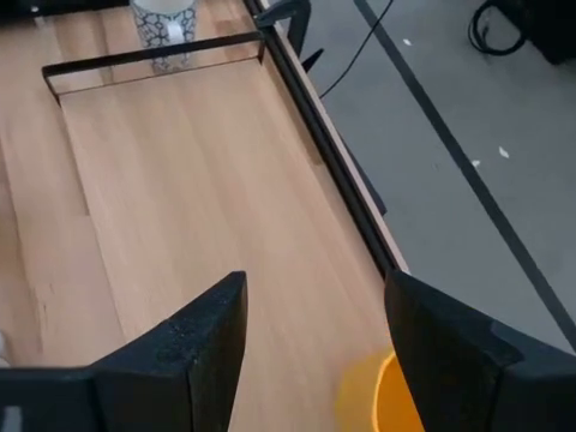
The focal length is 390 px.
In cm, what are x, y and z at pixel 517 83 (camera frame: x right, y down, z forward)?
(113.7, -65.6, 194.0)

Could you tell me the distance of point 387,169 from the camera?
1.57 m

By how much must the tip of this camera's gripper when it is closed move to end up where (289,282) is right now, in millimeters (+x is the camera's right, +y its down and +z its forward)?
(-8, 36, 214)

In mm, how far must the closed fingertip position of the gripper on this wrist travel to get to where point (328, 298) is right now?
221

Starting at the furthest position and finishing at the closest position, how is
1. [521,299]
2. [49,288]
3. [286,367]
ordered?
[521,299]
[49,288]
[286,367]

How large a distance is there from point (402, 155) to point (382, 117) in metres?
0.20

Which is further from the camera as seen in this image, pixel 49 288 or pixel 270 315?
pixel 49 288

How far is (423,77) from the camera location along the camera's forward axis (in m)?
1.83

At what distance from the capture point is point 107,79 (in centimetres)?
36.1

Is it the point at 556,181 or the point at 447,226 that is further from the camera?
the point at 556,181

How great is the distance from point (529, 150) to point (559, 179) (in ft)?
0.58

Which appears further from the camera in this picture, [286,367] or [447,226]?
[447,226]

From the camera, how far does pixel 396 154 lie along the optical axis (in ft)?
5.29

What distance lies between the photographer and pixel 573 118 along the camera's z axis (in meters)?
1.91

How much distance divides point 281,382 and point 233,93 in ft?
0.89

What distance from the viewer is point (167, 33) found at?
0.48 m

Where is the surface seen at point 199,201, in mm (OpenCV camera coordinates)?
(-76, -13, 338)

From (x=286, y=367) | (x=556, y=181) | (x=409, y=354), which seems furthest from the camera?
(x=556, y=181)

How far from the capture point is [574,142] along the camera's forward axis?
1.84 metres

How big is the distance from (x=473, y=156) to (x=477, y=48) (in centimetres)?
68.6

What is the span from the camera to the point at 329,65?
1.75 metres

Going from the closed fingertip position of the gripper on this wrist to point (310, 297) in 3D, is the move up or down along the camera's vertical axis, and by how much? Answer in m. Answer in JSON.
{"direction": "down", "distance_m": 0.047}

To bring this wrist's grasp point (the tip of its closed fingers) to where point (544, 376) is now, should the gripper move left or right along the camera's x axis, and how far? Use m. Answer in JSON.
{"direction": "right", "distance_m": 0.025}

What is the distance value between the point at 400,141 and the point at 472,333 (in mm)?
1668

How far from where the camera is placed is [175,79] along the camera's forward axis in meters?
0.38

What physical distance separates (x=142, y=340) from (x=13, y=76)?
1.989 ft

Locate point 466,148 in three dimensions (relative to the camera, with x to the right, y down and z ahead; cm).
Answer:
(77.1, -29.3, 169.9)
